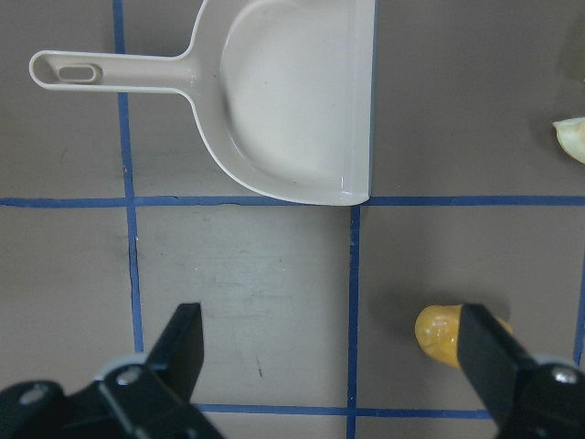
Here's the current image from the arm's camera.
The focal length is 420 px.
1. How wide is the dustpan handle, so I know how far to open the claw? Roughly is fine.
0.03 m
